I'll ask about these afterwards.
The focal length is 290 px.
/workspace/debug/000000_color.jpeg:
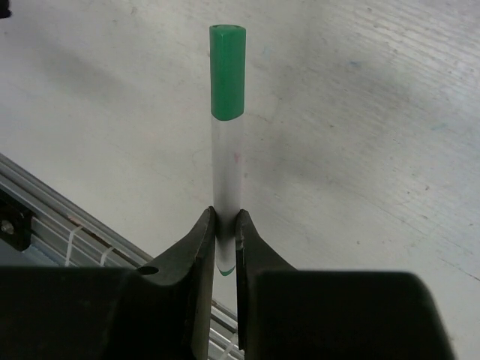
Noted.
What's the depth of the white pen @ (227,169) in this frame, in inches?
4.8
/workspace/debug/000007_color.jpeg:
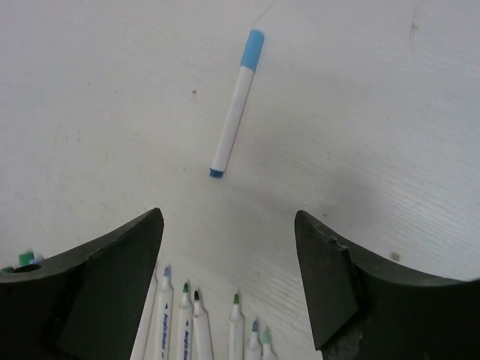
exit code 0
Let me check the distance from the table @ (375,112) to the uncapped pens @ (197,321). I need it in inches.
8.6
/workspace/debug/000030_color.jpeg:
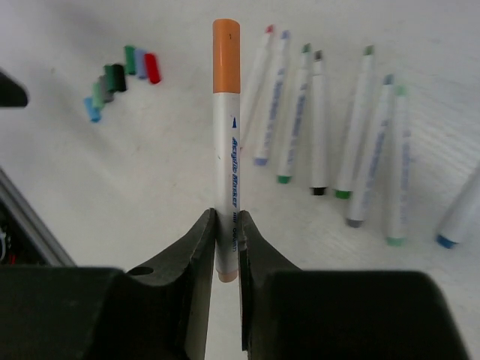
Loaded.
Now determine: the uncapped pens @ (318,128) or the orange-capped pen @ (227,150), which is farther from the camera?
uncapped pens
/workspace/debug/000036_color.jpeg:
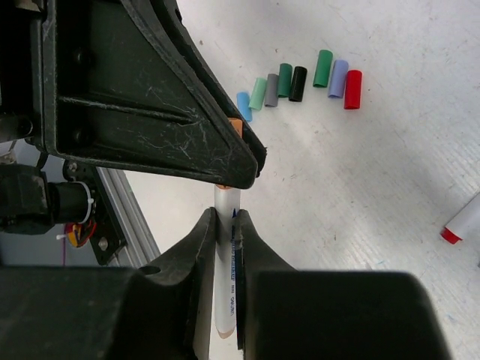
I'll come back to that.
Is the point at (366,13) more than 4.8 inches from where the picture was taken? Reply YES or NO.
YES
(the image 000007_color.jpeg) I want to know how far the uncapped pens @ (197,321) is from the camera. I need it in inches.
9.7
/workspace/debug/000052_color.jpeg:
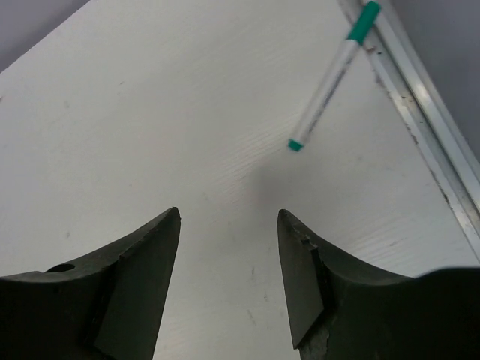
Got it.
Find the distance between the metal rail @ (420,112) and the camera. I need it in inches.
8.9
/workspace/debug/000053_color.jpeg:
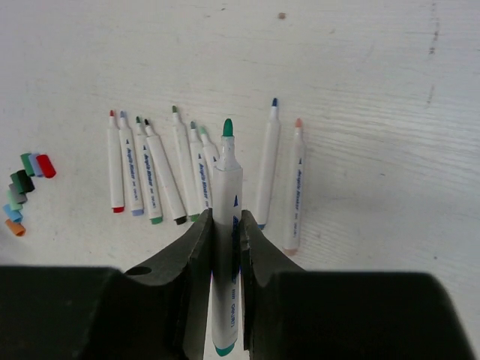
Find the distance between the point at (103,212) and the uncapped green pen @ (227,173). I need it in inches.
10.8
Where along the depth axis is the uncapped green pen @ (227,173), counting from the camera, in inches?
4.9
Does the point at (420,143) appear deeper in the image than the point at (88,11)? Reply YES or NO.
NO
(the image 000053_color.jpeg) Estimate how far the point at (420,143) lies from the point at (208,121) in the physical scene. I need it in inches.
6.9
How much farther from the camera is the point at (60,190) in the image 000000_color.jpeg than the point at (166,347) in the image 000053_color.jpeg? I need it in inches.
9.9
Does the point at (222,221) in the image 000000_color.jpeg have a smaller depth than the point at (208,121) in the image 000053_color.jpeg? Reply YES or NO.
YES
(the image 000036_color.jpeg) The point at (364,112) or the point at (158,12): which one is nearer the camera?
point at (158,12)
